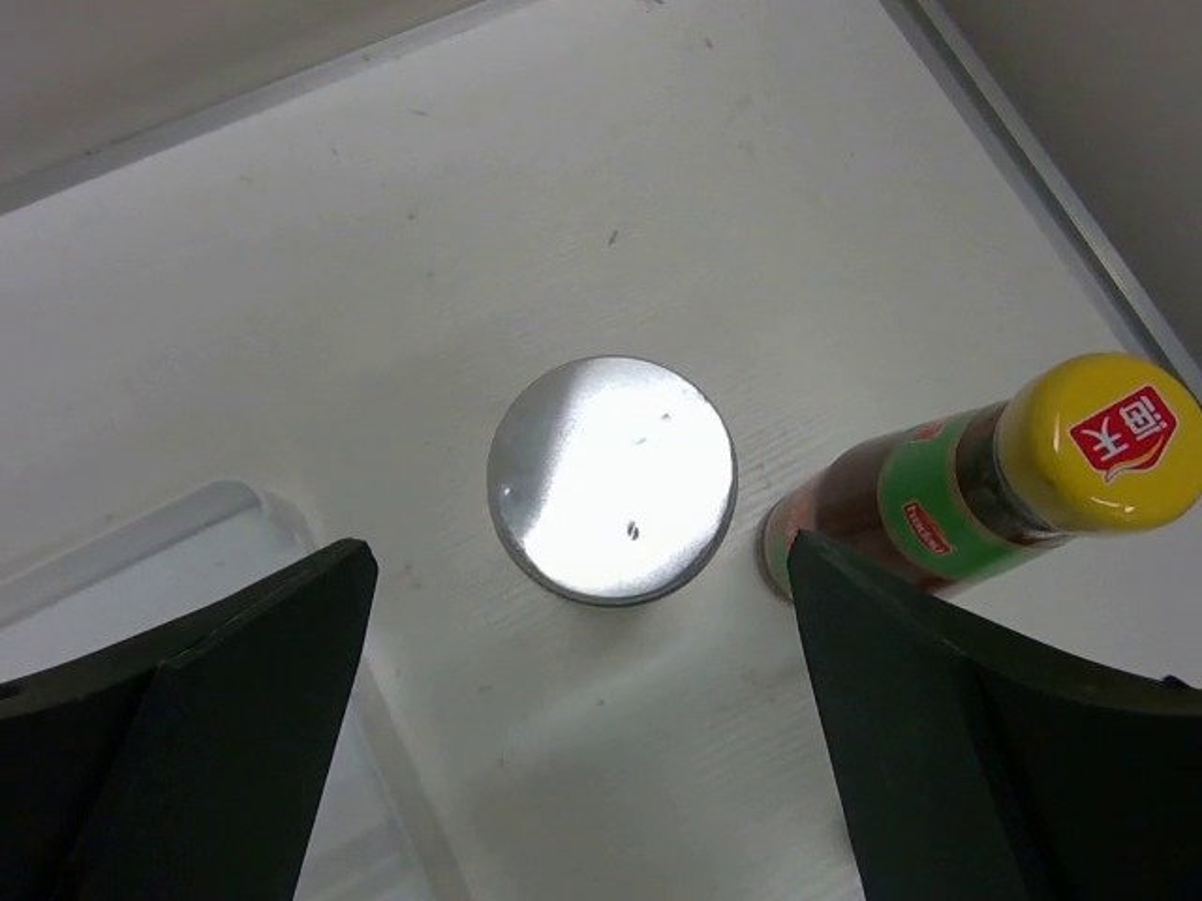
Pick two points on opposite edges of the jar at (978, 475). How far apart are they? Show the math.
Real size ≈ 3.6 cm
Endpoints: (958, 415), (1009, 568)
Size in the image = sqrt((1009 - 958)^2 + (568 - 415)^2) = 161 px
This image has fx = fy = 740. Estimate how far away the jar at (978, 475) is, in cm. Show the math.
Distance from the camera = focal length * real size / size in the image = 740 * 3.6 / 161 = 16.5 cm
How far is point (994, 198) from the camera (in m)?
0.358
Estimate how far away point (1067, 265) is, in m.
0.352
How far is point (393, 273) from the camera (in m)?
0.341
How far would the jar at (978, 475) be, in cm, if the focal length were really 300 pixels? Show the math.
Distance from the camera = focal length * real size / size in the image = 300 * 3.6 / 161 = 6.7 cm
